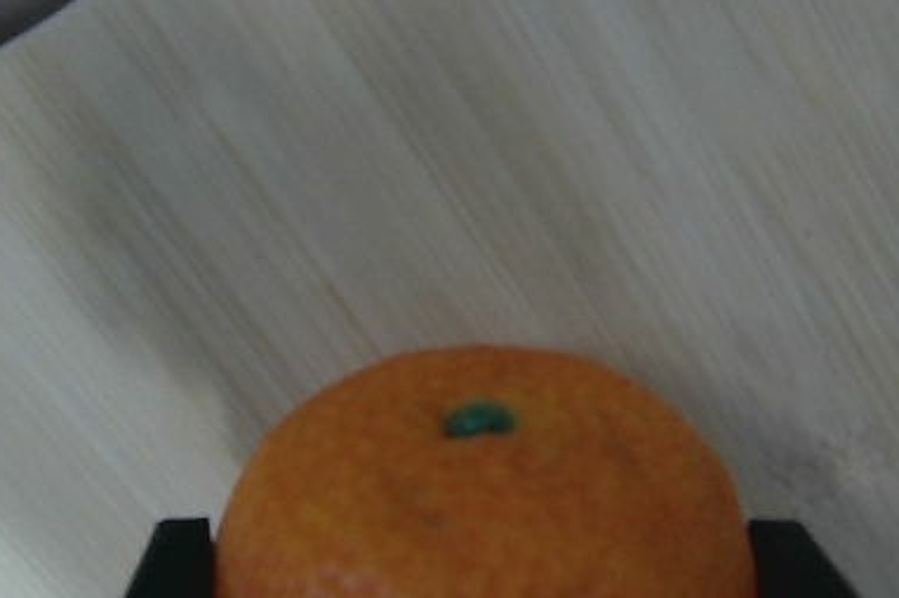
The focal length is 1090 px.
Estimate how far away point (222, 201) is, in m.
0.16
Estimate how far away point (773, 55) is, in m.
0.15
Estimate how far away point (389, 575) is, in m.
0.12
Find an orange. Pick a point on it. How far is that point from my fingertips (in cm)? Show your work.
Where the fingertips would meet: at (472, 579), depth ≈ 16.0 cm
Orange: at (483, 547), depth ≈ 11.7 cm
Forward = object depth - fingertip depth = 11.7 - 16.0 = -4.3 cm
Right of the fingertips ≈ -0.2 cm
Down from the fingertips ≈ -1.9 cm
Distance = √(forward² + right² + down²) = √((-4.3)² + (-0.2)² + (-1.9)²) = 4.7 cm
